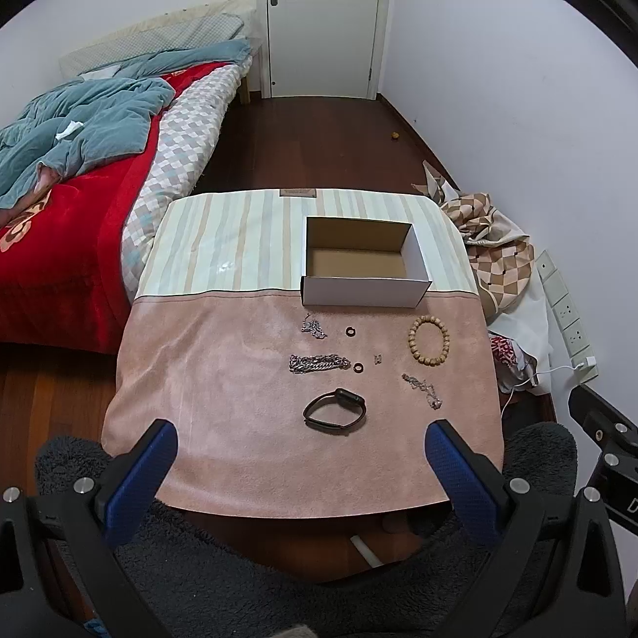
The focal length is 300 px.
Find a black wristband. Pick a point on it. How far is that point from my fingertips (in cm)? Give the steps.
Where the fingertips would meet: pixel (299, 411), depth ≈ 13.1 cm
Black wristband: pixel (341, 395), depth ≈ 36.6 cm
Forward = object depth - fingertip depth = 36.6 - 13.1 = 23.5 cm
Right of the fingertips ≈ 5.2 cm
Down from the fingertips ≈ 4.2 cm
Straight-line distance = √(forward² + right² + down²) = √(23.5² + 5.2² + 4.2²) = 24.4 cm
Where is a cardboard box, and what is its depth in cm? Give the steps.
Position in the image: (355, 262)
Edge pixels: (302, 261), (424, 263)
Apparent size = √((424 - 302)² + (263 - 261)²) = 122 px
Real size ≈ 19.3 cm
Depth = focal length × real size / apparent size = 300 × 19.3 / 122 = 47.5 cm
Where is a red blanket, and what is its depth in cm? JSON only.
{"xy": [44, 282], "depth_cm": 46.7}
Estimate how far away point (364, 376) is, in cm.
39.4
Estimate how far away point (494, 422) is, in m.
0.36
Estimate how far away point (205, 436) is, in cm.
35.3
